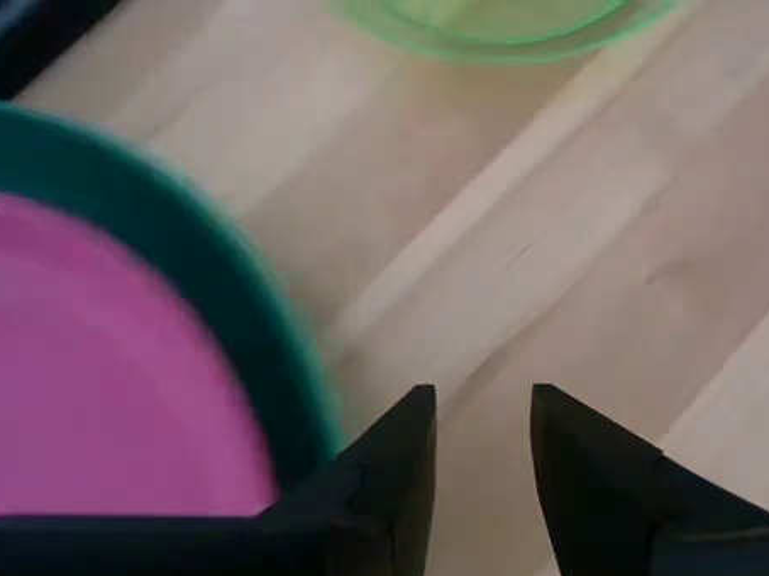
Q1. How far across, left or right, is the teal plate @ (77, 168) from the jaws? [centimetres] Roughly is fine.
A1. For the teal plate @ (77, 168): 11 cm left.

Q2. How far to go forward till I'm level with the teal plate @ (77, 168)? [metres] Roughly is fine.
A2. Estimated 0.06 m.

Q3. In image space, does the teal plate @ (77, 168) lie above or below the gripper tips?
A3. The teal plate @ (77, 168) appears above the gripper tips in the photo.

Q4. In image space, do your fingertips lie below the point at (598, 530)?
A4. No.

